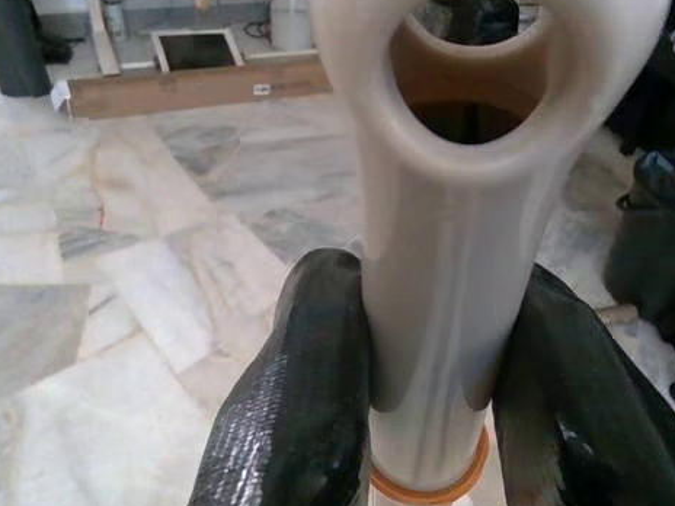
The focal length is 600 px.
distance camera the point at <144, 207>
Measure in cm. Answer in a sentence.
It's roughly 133.3 cm from the lens.

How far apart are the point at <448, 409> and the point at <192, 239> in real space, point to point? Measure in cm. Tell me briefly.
roughly 121.5 cm

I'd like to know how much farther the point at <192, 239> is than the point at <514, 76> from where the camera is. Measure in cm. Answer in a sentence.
I'd say 119.7 cm.

